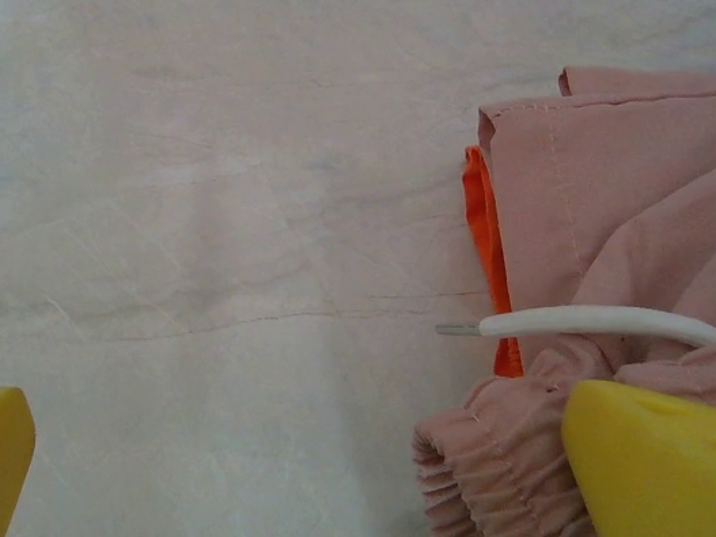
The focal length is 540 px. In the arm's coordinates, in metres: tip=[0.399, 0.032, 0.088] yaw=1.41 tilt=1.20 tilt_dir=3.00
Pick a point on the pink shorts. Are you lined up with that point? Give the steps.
Pink shorts: pixel (620, 184)
Going straight down, the gripper lands at: (314, 520)
Offset right in the picture ≈ 0.090 m
Offset up in the picture ≈ 0.069 m
Picture right, in the arm's axes = (cos(yaw), sin(yaw)) = (cos(1.41), sin(1.41)) = (0.160, 0.987)
Picture up, in the arm's axes = (-sin(yaw), cos(yaw)) = (-0.987, 0.160)
Move = offset right × picture right + offset up × picture up = 0.090 × (0.160, 0.987) + 0.069 × (-0.987, 0.160) = (-0.054, 0.100) m
Target = tip + move = (0.399, 0.032) + (-0.054, 0.100) = (0.345, 0.132) m
Length of the move = √((-0.054)² + 0.100²) = 0.114 m
Lined up (within 0.02 m)? 0.114 ≥ 0.02, so no
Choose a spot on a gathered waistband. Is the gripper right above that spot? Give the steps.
Gathered waistband: pixel (499, 469)
Going straight down, the gripper lands at: (314, 520)
Offset right in the picture ≈ 0.036 m
Offset up in the picture ≈ -0.005 m (as if seen from straight overhead; perspective puts the point's pixel above the landing spot)
Picture right, in the arm's axes = (cos(yaw), sin(yaw)) = (cos(1.41), sin(1.41)) = (0.160, 0.987)
Picture up, in the arm's axes = (-sin(yaw), cos(yaw)) = (-0.987, 0.160)
Move = offset right × picture right + offset up × picture up = 0.036 × (0.160, 0.987) + (-0.005) × (-0.987, 0.160) = (0.011, 0.035) m
Target = tip + move = (0.399, 0.032) + (0.011, 0.035) = (0.410, 0.067) m
Length of the move = √(0.011² + 0.035²) = 0.037 m
Lined up (within 0.02 m)? 0.037 ≥ 0.02, so no
